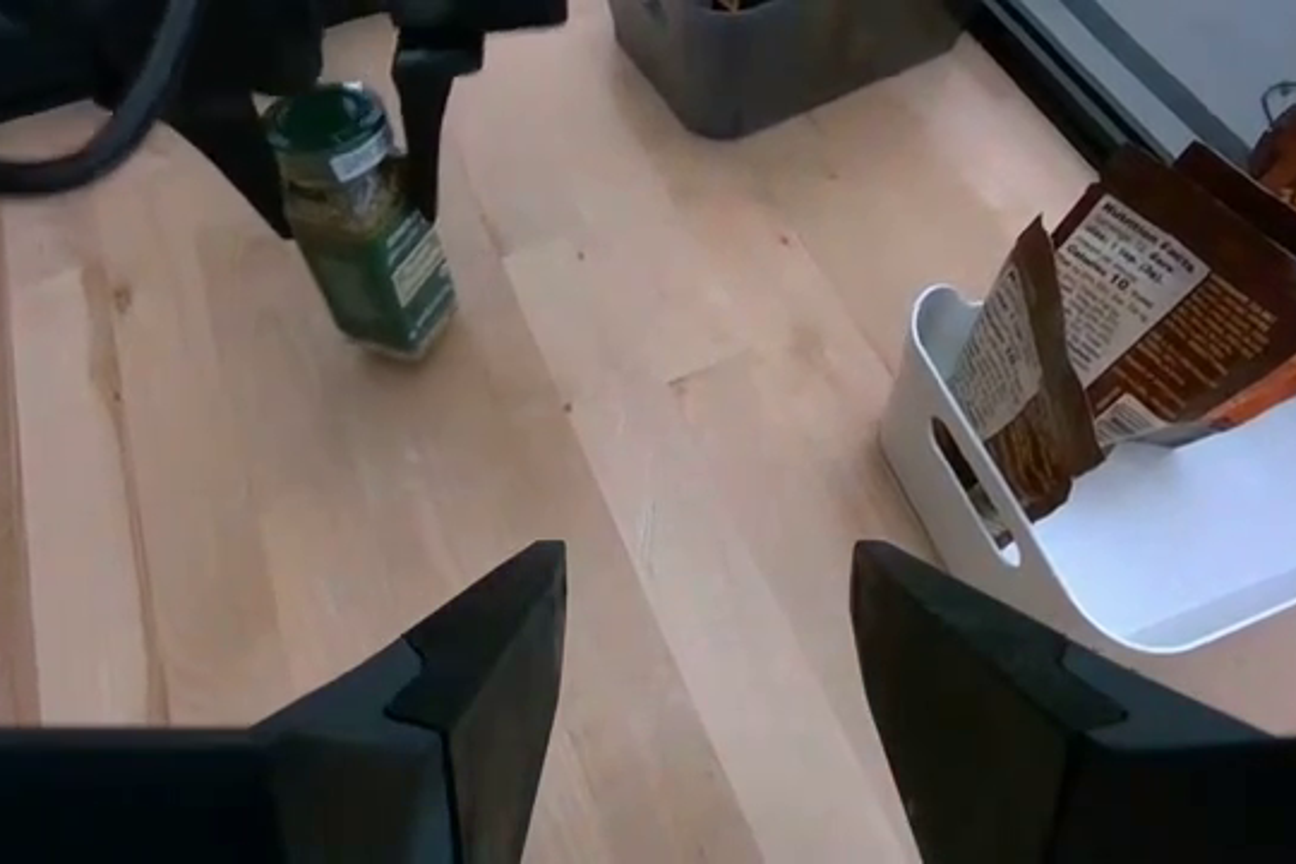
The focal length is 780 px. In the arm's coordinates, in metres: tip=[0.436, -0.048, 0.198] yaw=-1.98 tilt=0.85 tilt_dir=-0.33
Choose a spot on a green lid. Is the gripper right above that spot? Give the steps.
Green lid: at (325, 121)
Going straight down, the gripper lands at: (714, 738)
Offset right in the picture ~ -0.128 m
Offset up in the picture ~ 0.193 m
Picture right, in the arm's axes = (cos(yaw), sin(yaw)) = (cos(-1.98), sin(-1.98)) = (-0.398, -0.917)
Picture up, in the arm's axes = (-sin(yaw), cos(yaw)) = (0.917, -0.398)
Move = offset right * picture right + offset up * picture up = -0.128 * (-0.398, -0.917) + 0.193 * (0.917, -0.398) = (0.228, 0.041) m
New position = tip + move = (0.436, -0.048) + (0.228, 0.041) = (0.664, -0.007) m
Distance to move = sqrt(0.228**2 + 0.041**2) = 0.232 m
Lined up (within 0.02 m)? 0.232 >= 0.02, so no
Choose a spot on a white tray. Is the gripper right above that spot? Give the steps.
White tray: at (1203, 531)
Going straight down, the gripper lands at: (714, 738)
Offset right in the picture ~ 0.201 m
Offset up in the picture ~ 0.076 m
Picture right, in the arm's axes = (cos(yaw), sin(yaw)) = (cos(-1.98), sin(-1.98)) = (-0.398, -0.917)
Picture up, in the arm's axes = (-sin(yaw), cos(yaw)) = (0.917, -0.398)
Move = offset right * picture right + offset up * picture up = 0.201 * (-0.398, -0.917) + 0.076 * (0.917, -0.398) = (-0.010, -0.215) m
New position = tip + move = (0.436, -0.048) + (-0.010, -0.215) = (0.426, -0.263) m
Distance to move = sqrt((-0.010)**2 + (-0.215)**2) = 0.215 m
Lined up (within 0.02 m)? 0.215 >= 0.02, so no
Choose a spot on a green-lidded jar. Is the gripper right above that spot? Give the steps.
Green-lidded jar: at (368, 238)
Going straight down, the gripper lands at: (714, 738)
Offset right in the picture ~ -0.123 m
Offset up in the picture ~ 0.171 m
Picture right, in the arm's axes = (cos(yaw), sin(yaw)) = (cos(-1.98), sin(-1.98)) = (-0.398, -0.917)
Picture up, in the arm's axes = (-sin(yaw), cos(yaw)) = (0.917, -0.398)
Move = offset right * picture right + offset up * picture up = -0.123 * (-0.398, -0.917) + 0.171 * (0.917, -0.398) = (0.206, 0.045) m
New position = tip + move = (0.436, -0.048) + (0.206, 0.045) = (0.642, -0.003) m
Distance to move = sqrt(0.206**2 + 0.045**2) = 0.211 m
Lined up (within 0.02 m)? 0.211 >= 0.02, so no
